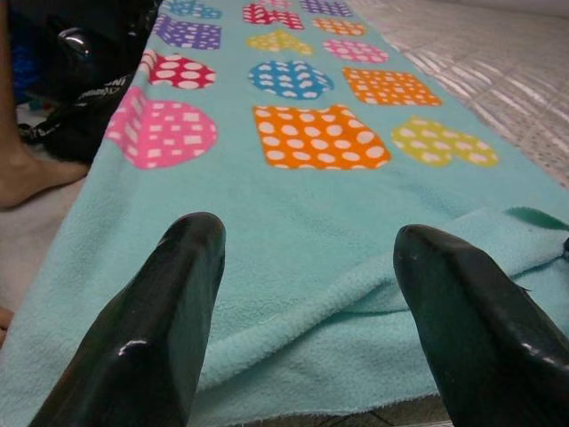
The real-world distance between the spot at pixel (91, 53) and the spot at pixel (299, 96) is approximately 80.2 cm.
From where the picture was taken, the spot at pixel (468, 102) is about 57.8 cm away.
Relative to the camera, the spot at pixel (527, 148) sits at a depth of 47.9 cm.
The z-distance from the camera to the spot at pixel (311, 228) is 29.5 cm.
The distance from the spot at pixel (468, 102) to the spot at pixel (527, 148) is 13.7 cm.
From the viewpoint of this photo, the spot at pixel (91, 53) is 99.8 cm away.
